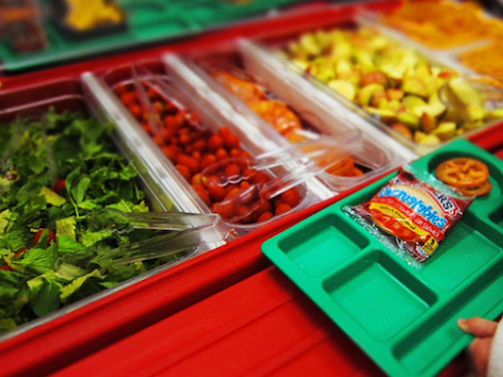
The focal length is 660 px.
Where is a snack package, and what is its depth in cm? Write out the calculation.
Location: (411, 213)
Edge pixels: (352, 216), (465, 210)
Apparent span = √((465 − 352)² + (216 − 210)²) = 113 px
True span ≈ 11.7 cm
Depth = focal length × true span / apparent span = 660 × 11.7 / 113 = 68.3 cm
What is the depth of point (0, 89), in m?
0.912
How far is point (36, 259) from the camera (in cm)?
66.2
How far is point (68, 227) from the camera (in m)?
0.705
